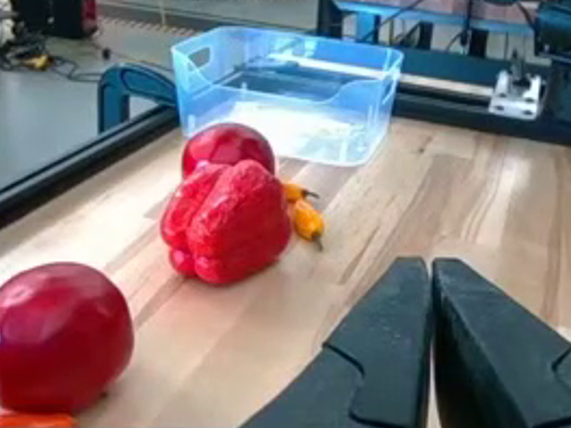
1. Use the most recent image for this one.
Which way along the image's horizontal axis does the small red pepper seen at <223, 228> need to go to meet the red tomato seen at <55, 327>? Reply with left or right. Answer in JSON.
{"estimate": "left"}
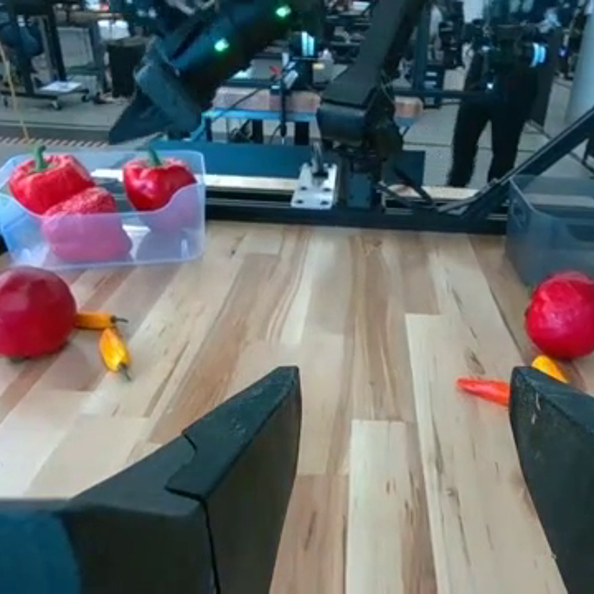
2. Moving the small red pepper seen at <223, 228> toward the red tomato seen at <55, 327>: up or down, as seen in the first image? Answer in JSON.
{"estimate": "down"}
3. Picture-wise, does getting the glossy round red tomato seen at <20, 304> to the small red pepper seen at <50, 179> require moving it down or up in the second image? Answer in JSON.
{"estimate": "up"}
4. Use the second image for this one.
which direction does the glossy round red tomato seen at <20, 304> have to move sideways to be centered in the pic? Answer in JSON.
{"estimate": "right"}
